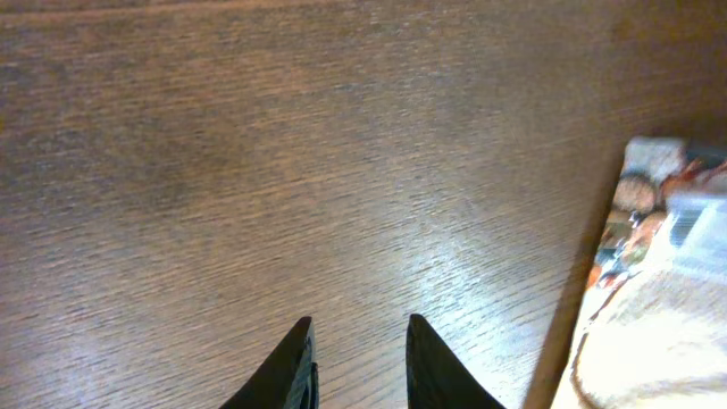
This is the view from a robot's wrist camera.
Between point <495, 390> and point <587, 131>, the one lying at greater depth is point <495, 390>.
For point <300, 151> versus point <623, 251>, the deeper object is point <623, 251>.
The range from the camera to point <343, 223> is 13.5cm.
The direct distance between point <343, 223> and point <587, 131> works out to 11.7cm.
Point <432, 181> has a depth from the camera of 14.3cm.
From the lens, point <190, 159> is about 11.0cm away.
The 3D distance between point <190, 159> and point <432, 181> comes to 8.5cm.
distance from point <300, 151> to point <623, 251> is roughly 18.5cm
